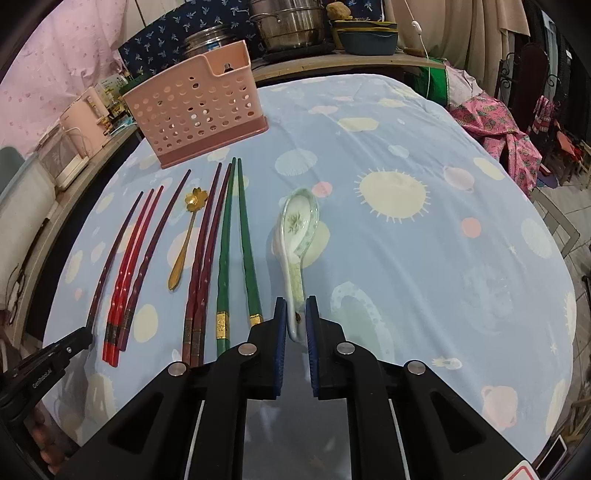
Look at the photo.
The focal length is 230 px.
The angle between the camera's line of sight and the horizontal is 52°.
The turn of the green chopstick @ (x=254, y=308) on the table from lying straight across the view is 81°.
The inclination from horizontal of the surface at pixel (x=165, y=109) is 89°.
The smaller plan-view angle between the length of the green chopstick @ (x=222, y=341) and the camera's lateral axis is 88°.
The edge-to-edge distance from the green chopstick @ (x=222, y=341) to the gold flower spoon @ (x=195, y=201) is 32 mm.
